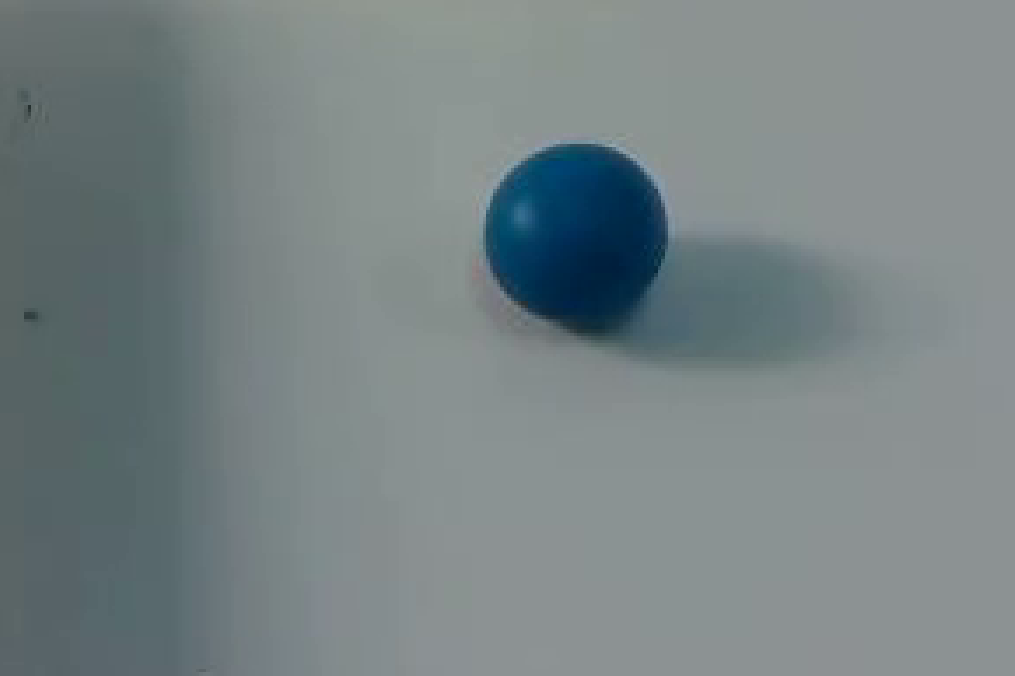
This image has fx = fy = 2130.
[INFO] the ball - width: 0.05 m
[INFO] camera-to-ball distance: 0.51 m
